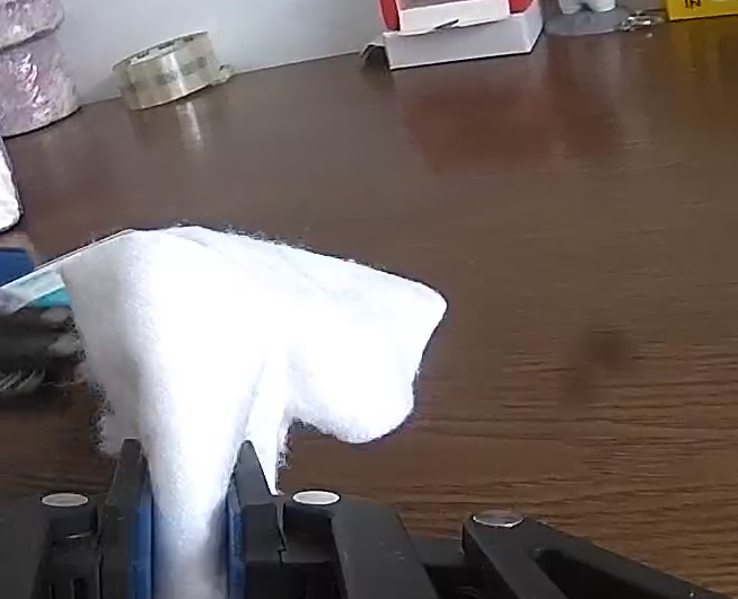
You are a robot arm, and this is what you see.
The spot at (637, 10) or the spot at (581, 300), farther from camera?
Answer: spot at (637, 10)
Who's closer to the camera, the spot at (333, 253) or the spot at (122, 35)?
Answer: spot at (333, 253)
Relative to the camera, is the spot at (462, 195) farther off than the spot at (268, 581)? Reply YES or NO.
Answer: YES.
